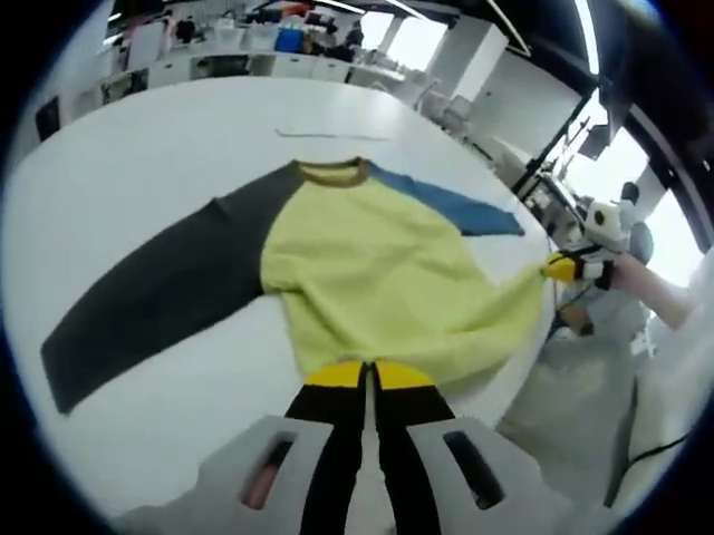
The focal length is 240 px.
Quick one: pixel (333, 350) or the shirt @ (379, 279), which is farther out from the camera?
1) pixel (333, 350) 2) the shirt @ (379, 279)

2) the shirt @ (379, 279)

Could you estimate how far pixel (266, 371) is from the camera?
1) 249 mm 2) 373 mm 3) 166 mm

3) 166 mm

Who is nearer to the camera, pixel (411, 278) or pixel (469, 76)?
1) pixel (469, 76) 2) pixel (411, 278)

2) pixel (411, 278)

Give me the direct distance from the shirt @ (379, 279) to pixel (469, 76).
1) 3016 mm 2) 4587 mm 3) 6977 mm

2) 4587 mm

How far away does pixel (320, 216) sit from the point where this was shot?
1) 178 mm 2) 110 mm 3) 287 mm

3) 287 mm

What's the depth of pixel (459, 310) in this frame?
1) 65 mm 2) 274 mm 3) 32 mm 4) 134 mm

2) 274 mm

